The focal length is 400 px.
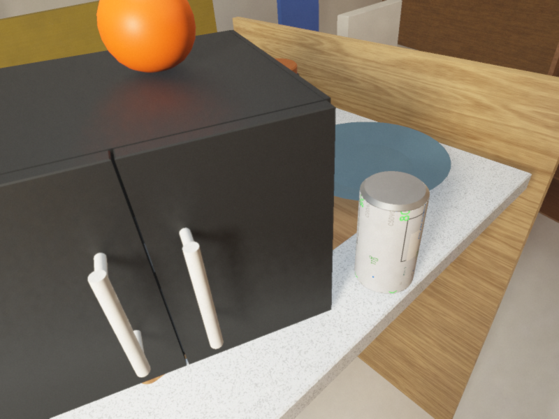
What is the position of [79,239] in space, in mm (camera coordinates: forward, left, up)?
(265, 133, -20)

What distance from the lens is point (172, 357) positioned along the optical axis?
0.366m

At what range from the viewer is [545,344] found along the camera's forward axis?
141.0 centimetres

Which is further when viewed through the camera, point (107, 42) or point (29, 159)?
point (107, 42)

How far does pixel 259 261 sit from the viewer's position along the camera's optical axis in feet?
1.119

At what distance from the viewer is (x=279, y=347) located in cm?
39.4

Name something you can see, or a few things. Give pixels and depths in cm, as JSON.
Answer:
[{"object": "can", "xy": [389, 230], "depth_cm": 38.0}]

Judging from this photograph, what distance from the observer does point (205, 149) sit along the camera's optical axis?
0.264 m

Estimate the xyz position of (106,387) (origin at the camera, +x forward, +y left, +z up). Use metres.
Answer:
(0.354, 0.154, -0.158)

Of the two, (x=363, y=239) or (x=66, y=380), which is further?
(x=363, y=239)

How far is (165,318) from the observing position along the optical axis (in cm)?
33.6

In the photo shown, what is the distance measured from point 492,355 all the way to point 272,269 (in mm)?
1361

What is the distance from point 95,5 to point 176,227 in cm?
76.9

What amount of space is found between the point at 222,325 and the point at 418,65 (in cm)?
61.9

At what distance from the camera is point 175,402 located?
356 mm

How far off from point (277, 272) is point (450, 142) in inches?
22.07

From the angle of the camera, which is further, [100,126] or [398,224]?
[398,224]

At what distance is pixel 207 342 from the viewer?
0.374 metres
